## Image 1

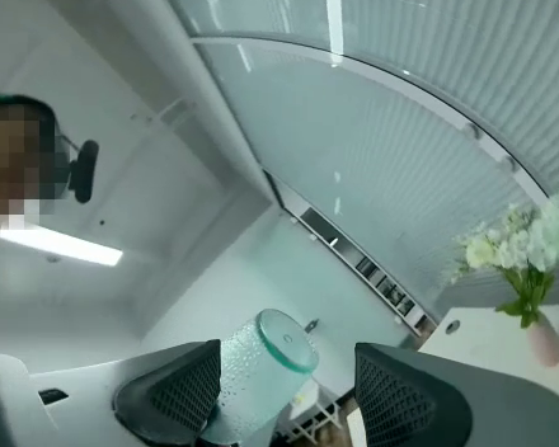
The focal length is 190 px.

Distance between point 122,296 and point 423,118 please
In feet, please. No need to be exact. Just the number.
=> 13
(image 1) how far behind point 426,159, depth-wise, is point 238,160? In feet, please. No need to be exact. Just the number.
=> 6
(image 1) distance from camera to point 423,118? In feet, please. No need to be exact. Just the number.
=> 1
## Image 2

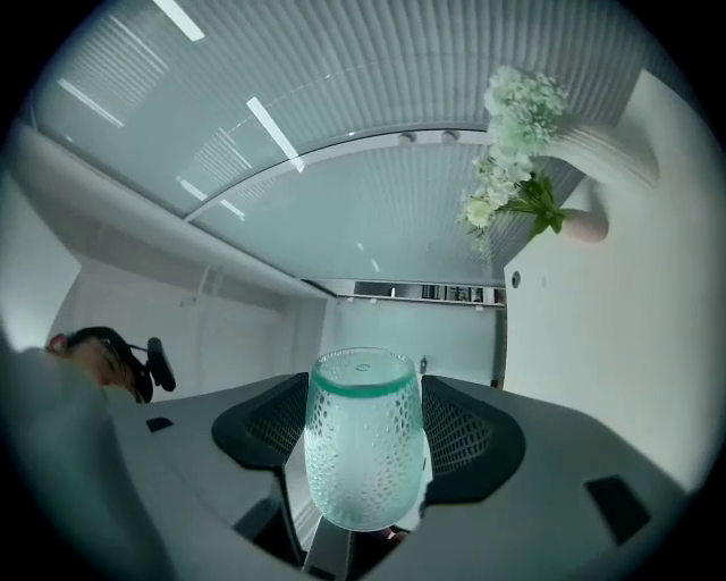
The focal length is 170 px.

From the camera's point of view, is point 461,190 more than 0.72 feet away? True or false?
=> true
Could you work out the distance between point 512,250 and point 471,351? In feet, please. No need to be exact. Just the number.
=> 5
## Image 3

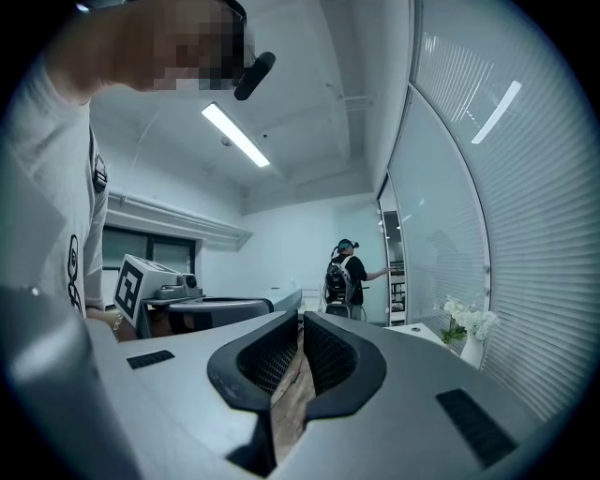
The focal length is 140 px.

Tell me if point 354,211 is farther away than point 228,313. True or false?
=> true
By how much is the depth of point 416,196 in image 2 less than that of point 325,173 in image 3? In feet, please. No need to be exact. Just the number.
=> 8
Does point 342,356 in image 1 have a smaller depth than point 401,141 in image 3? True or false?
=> false
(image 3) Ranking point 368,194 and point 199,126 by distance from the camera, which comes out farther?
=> point 368,194
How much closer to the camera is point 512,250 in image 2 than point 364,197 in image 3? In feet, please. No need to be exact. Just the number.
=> 6
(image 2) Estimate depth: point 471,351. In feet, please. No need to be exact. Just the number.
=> 6
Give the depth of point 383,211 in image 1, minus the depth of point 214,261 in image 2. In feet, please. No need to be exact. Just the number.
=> -2
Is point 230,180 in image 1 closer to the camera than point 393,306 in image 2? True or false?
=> false
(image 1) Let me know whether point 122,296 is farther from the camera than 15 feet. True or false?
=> false
